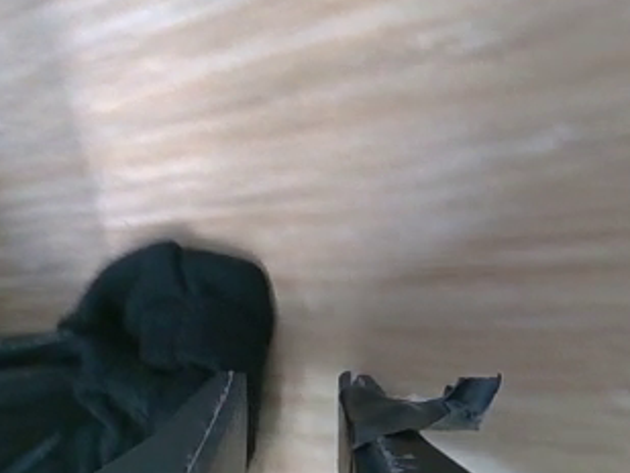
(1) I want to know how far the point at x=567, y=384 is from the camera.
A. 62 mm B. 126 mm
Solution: B
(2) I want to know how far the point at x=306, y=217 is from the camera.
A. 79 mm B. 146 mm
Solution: B
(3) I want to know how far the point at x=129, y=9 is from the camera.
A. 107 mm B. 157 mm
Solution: B
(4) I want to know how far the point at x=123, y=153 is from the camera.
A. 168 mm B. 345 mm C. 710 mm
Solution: A
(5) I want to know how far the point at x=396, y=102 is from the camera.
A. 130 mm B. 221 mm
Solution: A
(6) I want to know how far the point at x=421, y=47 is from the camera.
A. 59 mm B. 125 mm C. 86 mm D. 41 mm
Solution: B
